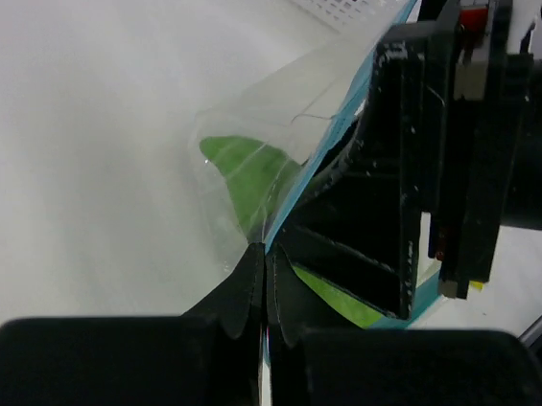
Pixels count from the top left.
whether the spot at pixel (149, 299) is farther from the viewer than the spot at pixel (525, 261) no
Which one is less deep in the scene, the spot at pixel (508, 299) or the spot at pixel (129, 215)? spot at pixel (129, 215)
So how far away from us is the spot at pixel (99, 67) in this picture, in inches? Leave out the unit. 11.5
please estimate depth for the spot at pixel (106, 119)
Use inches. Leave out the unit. 11.2
